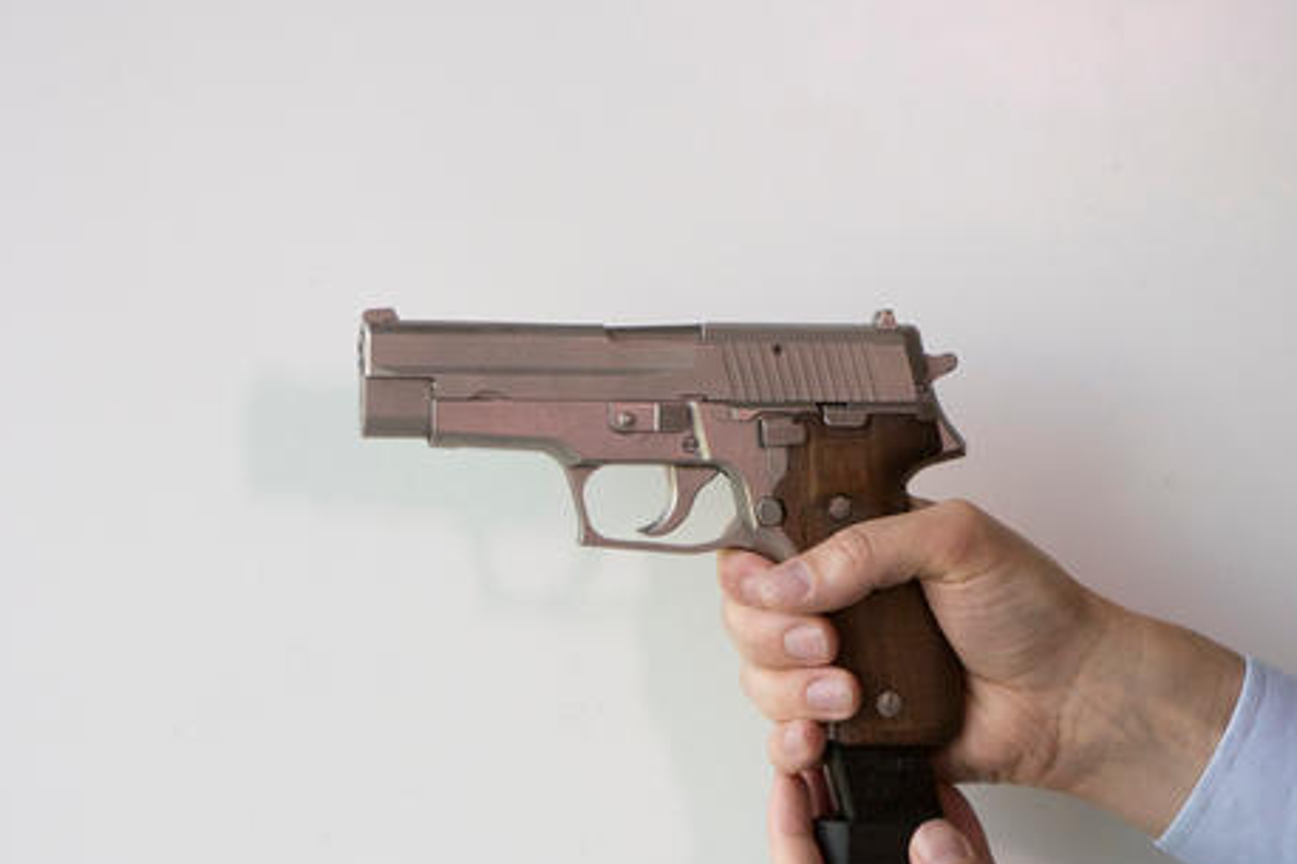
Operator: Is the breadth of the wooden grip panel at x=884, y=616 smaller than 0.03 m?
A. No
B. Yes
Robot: A
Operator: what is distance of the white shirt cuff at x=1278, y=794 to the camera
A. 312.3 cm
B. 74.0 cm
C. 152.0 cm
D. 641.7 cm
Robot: B
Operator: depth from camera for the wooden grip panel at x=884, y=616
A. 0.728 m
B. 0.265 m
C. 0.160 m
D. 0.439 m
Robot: A
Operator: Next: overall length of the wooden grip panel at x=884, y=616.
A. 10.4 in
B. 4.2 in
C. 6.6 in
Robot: B
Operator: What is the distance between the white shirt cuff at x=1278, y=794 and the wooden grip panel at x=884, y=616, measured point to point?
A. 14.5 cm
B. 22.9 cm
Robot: A
